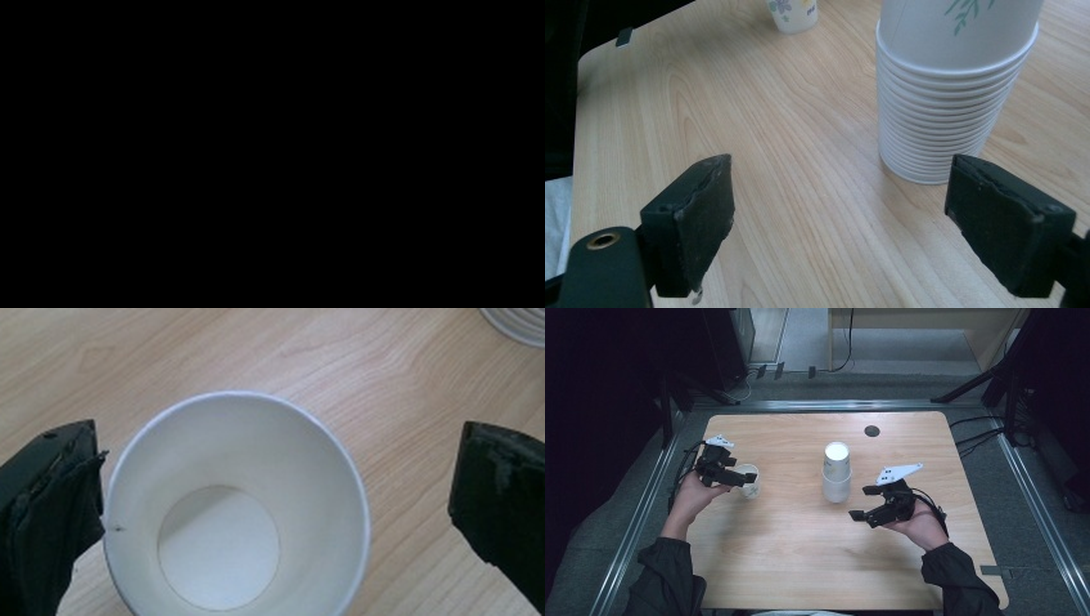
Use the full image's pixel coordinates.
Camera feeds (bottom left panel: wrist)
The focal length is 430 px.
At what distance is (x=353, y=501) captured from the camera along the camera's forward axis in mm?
126

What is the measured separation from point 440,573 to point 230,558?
95mm

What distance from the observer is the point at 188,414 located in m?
0.12

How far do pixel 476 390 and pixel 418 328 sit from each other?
46 millimetres

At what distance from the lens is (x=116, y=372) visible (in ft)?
0.67

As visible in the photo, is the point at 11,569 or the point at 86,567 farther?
the point at 86,567

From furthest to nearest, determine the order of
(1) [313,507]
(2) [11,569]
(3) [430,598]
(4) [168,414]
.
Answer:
1. (3) [430,598]
2. (1) [313,507]
3. (4) [168,414]
4. (2) [11,569]

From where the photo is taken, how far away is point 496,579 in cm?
20.8

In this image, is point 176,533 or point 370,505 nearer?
point 176,533

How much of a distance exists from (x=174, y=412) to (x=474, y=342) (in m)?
0.20

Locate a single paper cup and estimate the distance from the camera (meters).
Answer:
(237,527), 0.193 meters

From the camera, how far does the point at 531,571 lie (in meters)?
0.07

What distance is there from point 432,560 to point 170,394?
0.475 feet

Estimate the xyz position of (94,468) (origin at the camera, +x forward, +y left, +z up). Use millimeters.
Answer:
(81, 35, -1)

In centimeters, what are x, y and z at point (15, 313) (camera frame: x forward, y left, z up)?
(20.5, 13.3, 7.7)

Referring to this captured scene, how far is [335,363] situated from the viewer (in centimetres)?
22.9

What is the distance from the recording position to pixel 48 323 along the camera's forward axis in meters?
0.21

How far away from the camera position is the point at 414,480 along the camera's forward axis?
216mm
